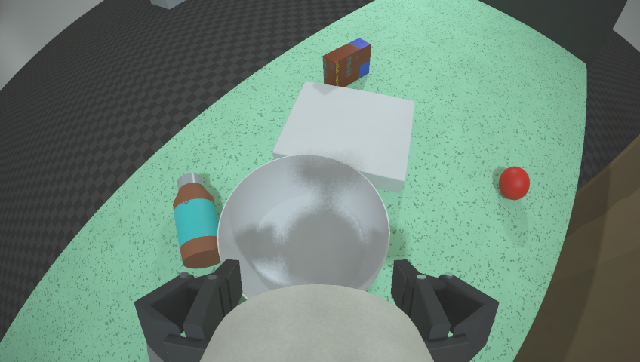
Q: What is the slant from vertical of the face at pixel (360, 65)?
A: ~0 deg.
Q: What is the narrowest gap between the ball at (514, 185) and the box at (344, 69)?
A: ~23.8 cm.
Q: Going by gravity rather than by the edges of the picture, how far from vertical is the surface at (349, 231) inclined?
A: ~90 deg.
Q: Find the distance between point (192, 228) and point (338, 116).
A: ~20.2 cm.
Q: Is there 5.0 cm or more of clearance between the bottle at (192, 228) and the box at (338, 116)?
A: Yes.
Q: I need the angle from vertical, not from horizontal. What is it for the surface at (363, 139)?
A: ~90 deg.
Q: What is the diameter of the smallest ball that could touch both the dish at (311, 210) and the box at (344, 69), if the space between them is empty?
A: ~15.0 cm.
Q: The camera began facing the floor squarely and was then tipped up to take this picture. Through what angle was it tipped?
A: ~30 deg.
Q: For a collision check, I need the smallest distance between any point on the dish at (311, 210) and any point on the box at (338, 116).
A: ~1.9 cm.
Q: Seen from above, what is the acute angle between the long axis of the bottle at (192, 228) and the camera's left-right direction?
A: ~68 deg.
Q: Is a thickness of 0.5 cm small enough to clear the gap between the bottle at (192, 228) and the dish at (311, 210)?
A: Yes.
